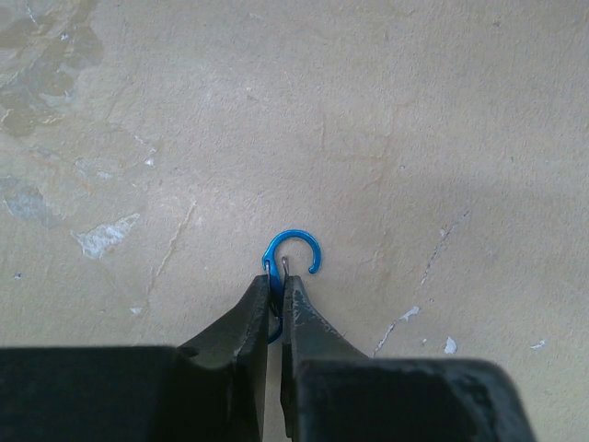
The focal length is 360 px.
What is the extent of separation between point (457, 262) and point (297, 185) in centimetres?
7.5

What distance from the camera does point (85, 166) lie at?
0.153 meters

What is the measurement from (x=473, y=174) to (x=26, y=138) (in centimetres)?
19.3

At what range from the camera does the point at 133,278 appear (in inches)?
6.08

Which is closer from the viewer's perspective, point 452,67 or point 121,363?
point 121,363

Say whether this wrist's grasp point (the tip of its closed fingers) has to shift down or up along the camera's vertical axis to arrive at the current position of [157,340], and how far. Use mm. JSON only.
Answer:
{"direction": "down", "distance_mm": 26}

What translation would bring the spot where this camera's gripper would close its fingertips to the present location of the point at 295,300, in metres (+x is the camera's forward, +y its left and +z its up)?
(-0.037, -0.007, 0.001)

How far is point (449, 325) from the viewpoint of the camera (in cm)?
15.2

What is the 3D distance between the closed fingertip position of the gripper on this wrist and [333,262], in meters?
0.025

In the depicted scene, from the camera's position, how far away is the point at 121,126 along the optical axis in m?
0.153

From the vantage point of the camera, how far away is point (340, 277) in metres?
0.152

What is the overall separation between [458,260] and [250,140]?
102mm

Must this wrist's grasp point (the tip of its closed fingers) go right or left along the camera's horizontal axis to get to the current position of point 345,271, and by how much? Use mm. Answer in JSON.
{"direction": "right", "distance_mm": 28}

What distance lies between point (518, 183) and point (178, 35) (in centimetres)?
15.7

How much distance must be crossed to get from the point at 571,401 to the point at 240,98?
19.1cm

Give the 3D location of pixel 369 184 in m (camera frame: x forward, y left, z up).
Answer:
(0.151, -0.030, 0.017)

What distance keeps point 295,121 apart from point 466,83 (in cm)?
7.3

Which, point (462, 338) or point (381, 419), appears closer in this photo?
point (381, 419)

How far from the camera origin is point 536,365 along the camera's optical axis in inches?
5.97

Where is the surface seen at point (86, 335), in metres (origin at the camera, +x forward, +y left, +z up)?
(0.156, 0.093, -0.049)

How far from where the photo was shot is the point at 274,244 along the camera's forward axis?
0.497ft

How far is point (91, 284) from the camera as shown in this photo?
15.5 cm

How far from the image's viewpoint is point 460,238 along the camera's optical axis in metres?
0.151

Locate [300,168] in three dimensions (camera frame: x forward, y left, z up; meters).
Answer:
(0.151, -0.001, 0.024)
